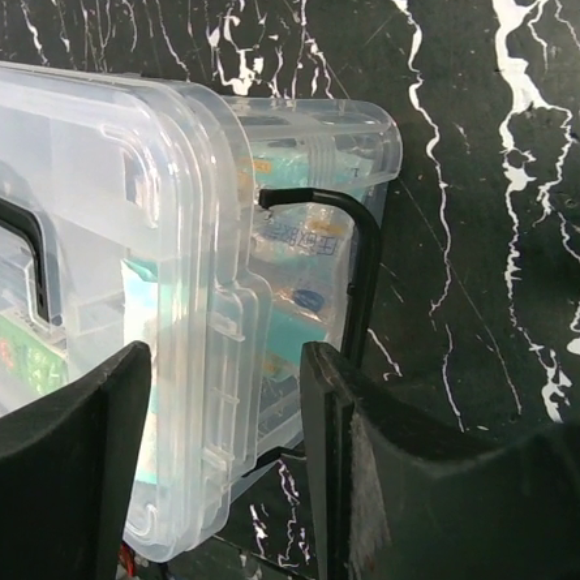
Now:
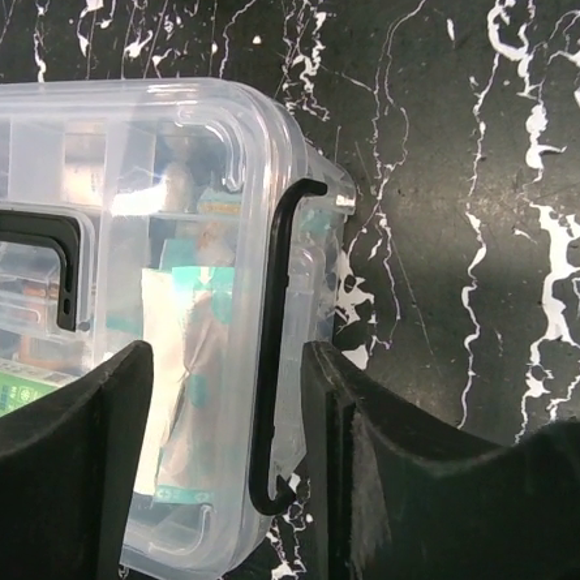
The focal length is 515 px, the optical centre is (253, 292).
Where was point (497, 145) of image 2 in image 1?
out of view
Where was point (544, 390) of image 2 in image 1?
[528, 178]
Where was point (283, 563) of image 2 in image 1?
hidden
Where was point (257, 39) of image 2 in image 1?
out of view
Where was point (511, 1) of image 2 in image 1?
out of view
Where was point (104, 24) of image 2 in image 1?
out of view
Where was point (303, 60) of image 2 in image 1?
out of view
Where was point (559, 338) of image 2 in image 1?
[530, 106]
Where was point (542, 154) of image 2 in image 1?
out of view
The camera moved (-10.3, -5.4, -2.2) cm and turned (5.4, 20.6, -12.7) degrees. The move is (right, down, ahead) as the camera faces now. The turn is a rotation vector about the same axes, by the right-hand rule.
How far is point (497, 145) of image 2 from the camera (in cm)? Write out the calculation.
Match in image 1: out of view, so can't triangulate
Depth ≈ 24.1 cm
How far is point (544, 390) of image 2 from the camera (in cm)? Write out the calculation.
Match in image 1: (528, 178)
Lens distortion: small
Corrected for the turn = (528, 178) rotated by (-5.4, -20.6, 12.7) degrees = (331, 274)
Shift in x = 331 - 544 = -213 px
Pixels from centre = 331 - 253 = 78 px
Depth = (focal length * move right - pixels from centre * move ahead) / shift = (515 * (-10.3) - 78 * (-2.2)) / (-213) = (-5304.5 - (-171.6)) / (-213) = -5132.9 / (-213) = 24.1 cm
